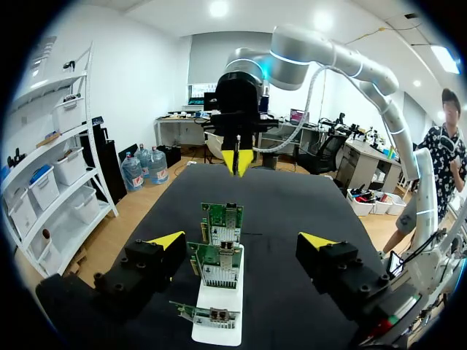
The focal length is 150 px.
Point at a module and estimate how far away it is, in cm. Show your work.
Location: (221, 226)
Edges: (201, 224), (241, 225)
Apparent size = √((241 − 201)² + (225 − 224)²) = 40 px
True size ≈ 6.7 cm
Depth = focal length × true size / apparent size = 150 × 6.7 / 40 = 25.1 cm
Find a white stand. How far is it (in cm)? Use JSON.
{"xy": [211, 297], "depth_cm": 20.9}
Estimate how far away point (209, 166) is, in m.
0.675
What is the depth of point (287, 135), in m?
2.658
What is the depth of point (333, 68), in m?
0.235
